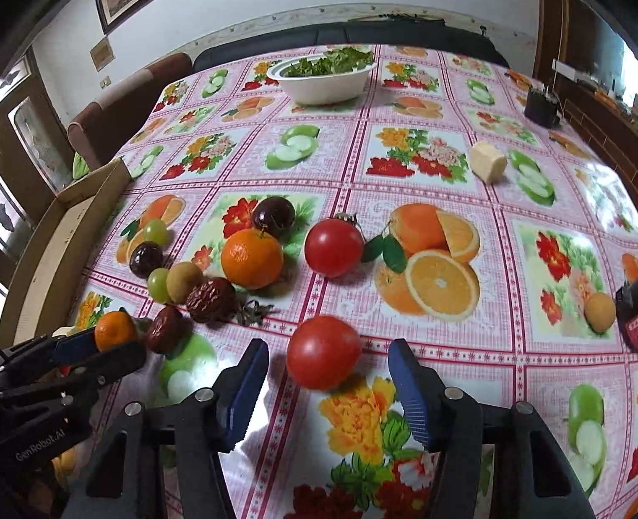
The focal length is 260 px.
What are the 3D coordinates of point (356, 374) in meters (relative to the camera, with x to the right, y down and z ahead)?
(0.018, 0.056, 0.117)

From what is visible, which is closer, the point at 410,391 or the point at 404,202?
the point at 410,391

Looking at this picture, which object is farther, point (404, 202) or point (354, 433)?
point (404, 202)

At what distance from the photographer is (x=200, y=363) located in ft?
0.426

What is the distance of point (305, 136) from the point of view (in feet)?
0.841

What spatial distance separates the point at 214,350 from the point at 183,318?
0.034m

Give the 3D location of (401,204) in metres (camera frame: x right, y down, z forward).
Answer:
(0.060, -0.041, 0.180)

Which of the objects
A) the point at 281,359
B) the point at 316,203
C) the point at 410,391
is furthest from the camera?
the point at 316,203

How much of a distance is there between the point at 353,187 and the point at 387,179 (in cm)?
3.0

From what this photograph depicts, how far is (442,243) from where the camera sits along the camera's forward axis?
156 millimetres

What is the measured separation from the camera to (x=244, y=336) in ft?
0.450

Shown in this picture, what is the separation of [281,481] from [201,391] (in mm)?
64

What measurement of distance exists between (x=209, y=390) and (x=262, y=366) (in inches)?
1.28

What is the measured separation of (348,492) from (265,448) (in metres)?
0.045

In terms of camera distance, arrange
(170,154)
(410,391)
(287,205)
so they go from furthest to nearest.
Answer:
(170,154), (287,205), (410,391)

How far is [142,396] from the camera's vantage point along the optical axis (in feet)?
0.389

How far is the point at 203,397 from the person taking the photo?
7.0 centimetres

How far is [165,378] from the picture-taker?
0.412 ft

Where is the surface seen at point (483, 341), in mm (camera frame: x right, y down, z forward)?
(90, 43, 115)

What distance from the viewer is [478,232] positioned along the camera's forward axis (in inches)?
6.17

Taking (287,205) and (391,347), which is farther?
(287,205)

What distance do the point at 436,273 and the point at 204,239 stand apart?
0.552 ft

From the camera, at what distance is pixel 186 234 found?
196mm
